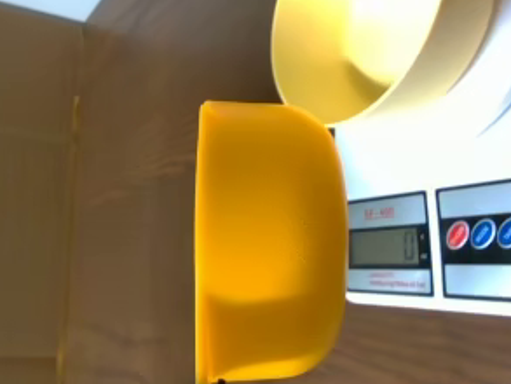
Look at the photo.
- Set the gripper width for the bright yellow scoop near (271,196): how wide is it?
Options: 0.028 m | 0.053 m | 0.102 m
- 0.028 m
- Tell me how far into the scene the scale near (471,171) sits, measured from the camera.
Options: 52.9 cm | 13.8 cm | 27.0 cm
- 27.0 cm
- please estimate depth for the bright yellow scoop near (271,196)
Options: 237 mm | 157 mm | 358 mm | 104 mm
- 104 mm
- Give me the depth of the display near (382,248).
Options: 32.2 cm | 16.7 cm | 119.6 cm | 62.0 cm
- 32.2 cm
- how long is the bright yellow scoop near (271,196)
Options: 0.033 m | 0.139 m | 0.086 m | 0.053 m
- 0.053 m
